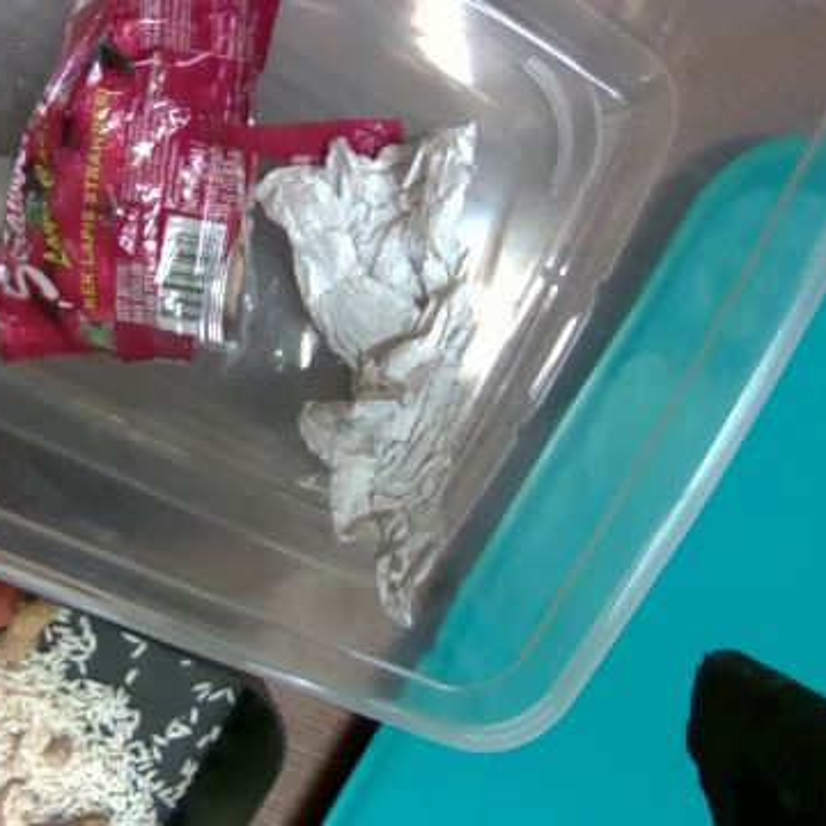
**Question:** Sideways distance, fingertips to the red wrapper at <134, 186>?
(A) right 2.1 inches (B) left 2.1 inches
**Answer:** (B) left 2.1 inches

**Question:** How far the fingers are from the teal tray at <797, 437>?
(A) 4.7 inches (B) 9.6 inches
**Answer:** (B) 9.6 inches

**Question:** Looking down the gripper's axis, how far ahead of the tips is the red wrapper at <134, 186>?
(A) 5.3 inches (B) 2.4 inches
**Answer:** (A) 5.3 inches

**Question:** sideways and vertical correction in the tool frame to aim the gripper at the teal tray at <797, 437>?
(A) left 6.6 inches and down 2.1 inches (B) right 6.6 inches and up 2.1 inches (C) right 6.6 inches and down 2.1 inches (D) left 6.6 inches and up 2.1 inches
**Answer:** (C) right 6.6 inches and down 2.1 inches

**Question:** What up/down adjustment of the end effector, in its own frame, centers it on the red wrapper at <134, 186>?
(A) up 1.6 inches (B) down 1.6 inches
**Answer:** (A) up 1.6 inches

